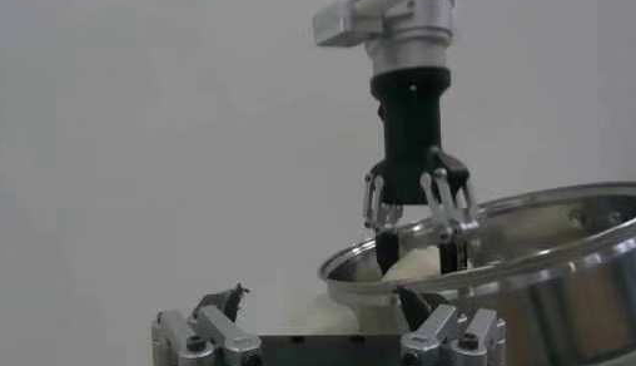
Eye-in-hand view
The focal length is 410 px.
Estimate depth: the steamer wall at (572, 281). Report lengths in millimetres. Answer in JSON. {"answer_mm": 250}
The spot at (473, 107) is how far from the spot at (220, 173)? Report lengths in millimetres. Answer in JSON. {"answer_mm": 448}
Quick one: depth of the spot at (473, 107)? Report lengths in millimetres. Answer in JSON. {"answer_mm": 730}
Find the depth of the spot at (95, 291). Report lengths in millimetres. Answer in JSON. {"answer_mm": 650}
